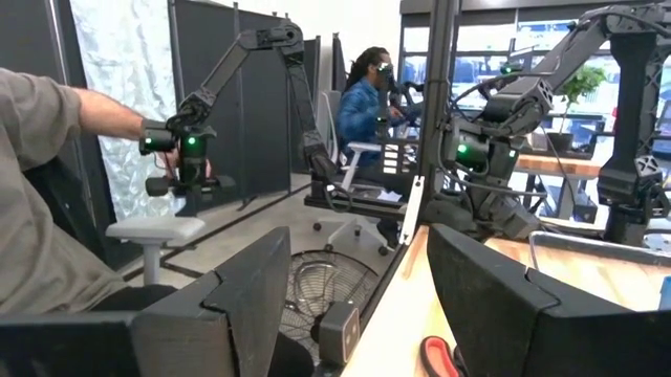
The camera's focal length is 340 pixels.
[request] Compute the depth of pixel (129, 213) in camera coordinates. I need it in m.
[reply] 2.01
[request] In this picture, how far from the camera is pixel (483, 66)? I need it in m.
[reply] 4.19
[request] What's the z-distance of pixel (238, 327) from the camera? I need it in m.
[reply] 0.06
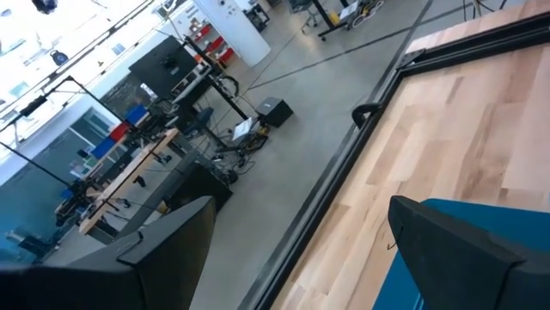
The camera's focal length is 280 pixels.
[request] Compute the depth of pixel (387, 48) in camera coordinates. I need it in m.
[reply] 3.03
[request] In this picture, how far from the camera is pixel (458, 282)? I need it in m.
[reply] 0.07
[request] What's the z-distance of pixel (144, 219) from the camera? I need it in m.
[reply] 2.79
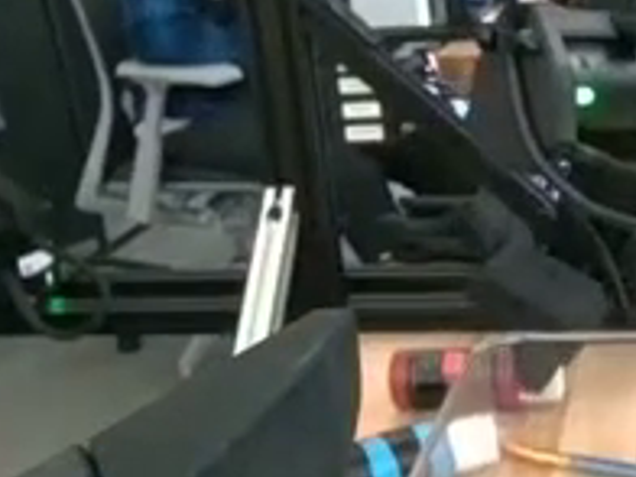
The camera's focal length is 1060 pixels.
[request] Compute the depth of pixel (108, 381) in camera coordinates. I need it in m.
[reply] 2.70
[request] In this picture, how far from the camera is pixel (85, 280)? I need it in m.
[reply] 0.85
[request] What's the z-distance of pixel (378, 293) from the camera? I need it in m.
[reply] 0.76
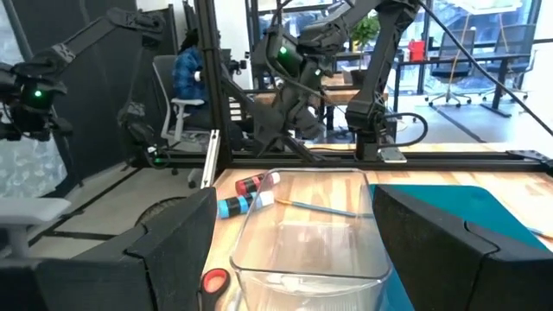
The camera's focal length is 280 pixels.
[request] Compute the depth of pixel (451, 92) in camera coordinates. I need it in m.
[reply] 4.11
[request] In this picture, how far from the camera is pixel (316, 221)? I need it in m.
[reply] 0.49
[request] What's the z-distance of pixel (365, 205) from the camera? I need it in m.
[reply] 0.39
